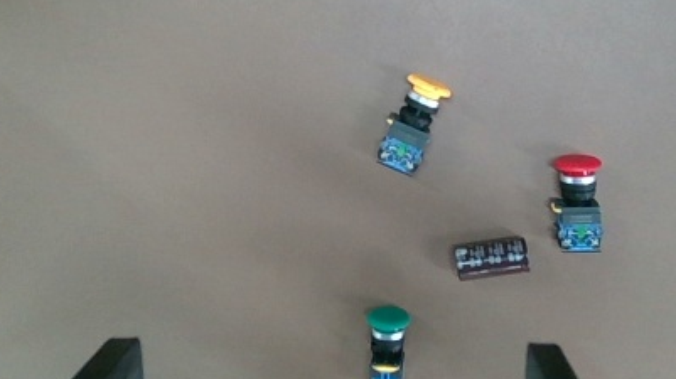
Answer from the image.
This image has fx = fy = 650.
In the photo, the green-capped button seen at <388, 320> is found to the right of the gripper.
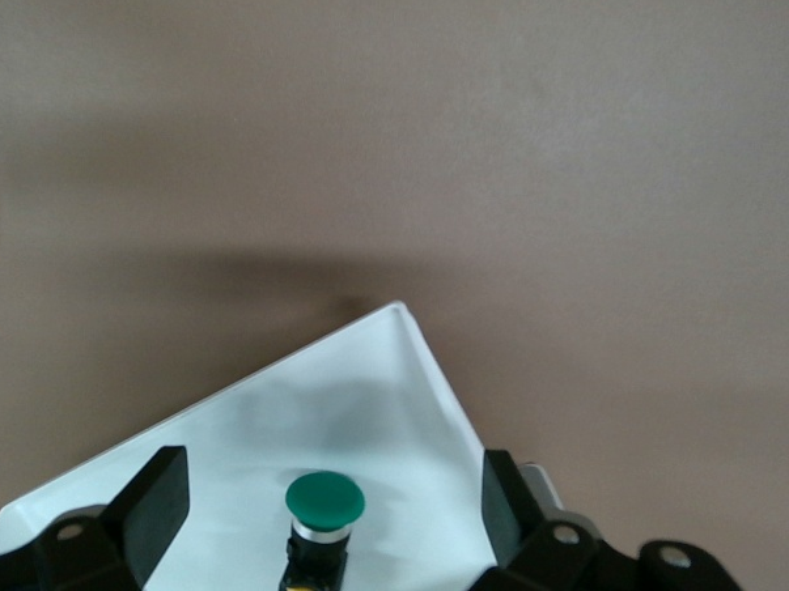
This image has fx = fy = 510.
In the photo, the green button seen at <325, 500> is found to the left of the gripper.
